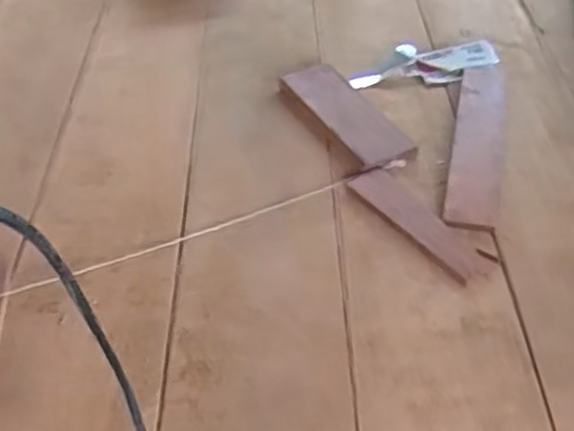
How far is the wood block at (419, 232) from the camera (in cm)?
87.7
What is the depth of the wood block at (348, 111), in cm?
100.9
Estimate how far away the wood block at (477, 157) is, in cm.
98.9
